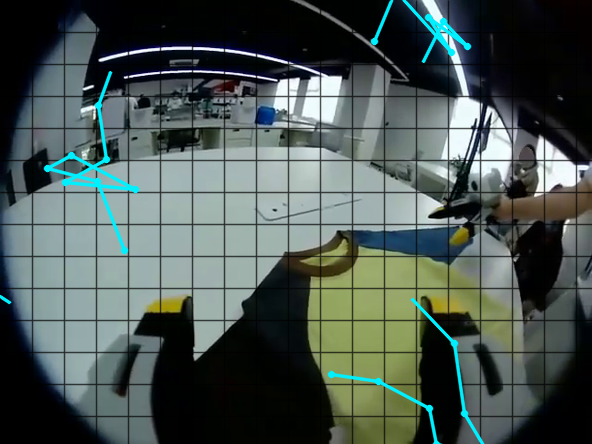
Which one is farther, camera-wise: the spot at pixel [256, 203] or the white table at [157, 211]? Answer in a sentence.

My answer is the spot at pixel [256, 203].

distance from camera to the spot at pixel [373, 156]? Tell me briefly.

Roughly 5.005 m.

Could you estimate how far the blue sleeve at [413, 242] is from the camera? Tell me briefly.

0.370 m or so.

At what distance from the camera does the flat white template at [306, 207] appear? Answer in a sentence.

The camera is 0.429 m from the flat white template at [306, 207].

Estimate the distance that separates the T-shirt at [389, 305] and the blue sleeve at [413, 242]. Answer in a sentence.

It comes to 0.200 m.

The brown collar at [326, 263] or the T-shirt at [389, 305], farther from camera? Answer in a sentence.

The brown collar, it's more distant.

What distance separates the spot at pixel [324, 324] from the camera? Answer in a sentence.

It's roughly 0.188 m from the lens.

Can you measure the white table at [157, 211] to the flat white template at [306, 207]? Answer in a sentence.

I get 0.319 m.

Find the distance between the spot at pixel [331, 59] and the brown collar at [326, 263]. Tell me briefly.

Looks like 5.444 m.

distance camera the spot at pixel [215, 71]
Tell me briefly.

Somewhere near 4.563 m.

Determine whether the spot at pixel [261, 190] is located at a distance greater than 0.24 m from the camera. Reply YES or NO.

YES

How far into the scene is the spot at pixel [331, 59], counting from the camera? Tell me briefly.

3.748 m.

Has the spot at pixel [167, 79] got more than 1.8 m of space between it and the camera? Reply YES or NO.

YES

